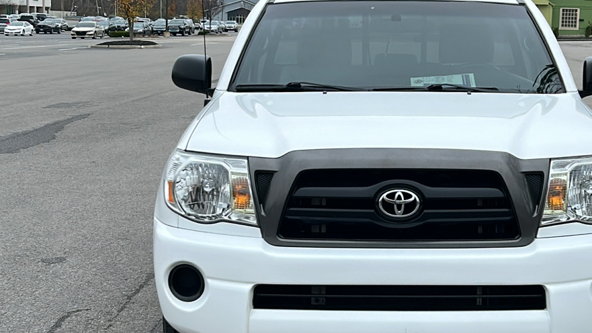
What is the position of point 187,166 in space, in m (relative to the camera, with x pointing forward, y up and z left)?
(3.61, 0.00, 0.41)

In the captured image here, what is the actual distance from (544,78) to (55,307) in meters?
2.91

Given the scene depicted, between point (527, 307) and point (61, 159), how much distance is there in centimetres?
811

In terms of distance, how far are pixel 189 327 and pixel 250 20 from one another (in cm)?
212

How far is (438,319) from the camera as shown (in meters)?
3.22

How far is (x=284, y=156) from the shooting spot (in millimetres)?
3395

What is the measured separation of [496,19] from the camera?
16.4ft

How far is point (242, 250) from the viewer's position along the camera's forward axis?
131 inches

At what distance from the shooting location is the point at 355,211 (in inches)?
131

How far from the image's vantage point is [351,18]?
4.94 m

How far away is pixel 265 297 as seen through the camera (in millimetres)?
3349

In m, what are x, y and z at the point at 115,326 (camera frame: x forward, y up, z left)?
(4.88, -0.82, 0.92)

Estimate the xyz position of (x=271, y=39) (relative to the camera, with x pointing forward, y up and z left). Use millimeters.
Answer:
(4926, 671, 129)

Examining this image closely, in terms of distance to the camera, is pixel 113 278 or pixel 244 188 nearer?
pixel 244 188

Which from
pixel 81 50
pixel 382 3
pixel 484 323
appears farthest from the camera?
pixel 81 50

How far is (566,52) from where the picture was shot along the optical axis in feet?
141

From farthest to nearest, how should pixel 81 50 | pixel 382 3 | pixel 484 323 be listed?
1. pixel 81 50
2. pixel 382 3
3. pixel 484 323

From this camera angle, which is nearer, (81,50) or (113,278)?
(113,278)

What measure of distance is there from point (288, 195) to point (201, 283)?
0.46 meters

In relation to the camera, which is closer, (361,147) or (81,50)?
(361,147)

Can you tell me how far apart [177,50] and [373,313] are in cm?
4367

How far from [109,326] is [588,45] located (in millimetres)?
54574

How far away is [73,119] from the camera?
14487 mm
